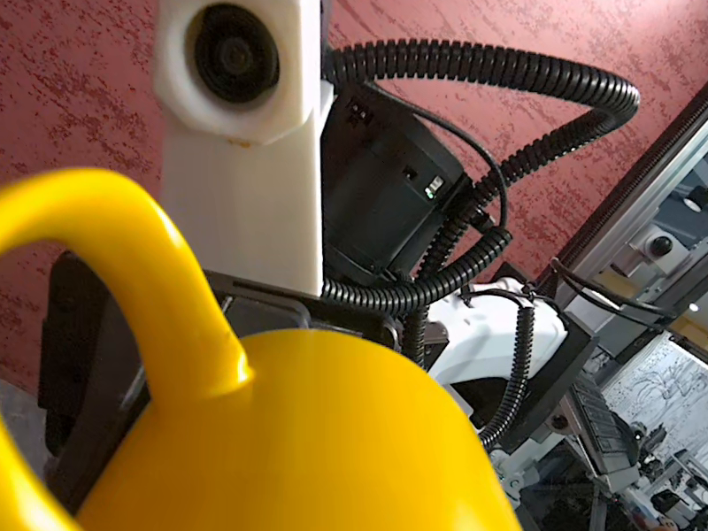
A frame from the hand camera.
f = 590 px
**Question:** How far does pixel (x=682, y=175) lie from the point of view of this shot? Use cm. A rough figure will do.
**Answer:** The camera is 82 centimeters from pixel (x=682, y=175).

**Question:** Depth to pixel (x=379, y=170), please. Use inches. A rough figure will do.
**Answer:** Looks like 9 inches.

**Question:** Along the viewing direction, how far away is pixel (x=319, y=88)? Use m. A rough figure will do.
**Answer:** I'd say 0.14 meters.

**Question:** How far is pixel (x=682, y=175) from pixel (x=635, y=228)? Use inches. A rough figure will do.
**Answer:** That's roughly 3 inches.

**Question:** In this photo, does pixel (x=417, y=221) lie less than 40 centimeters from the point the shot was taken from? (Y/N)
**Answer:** Y

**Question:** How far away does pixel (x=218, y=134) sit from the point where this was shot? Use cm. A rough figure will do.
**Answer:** Somewhere near 14 centimeters.

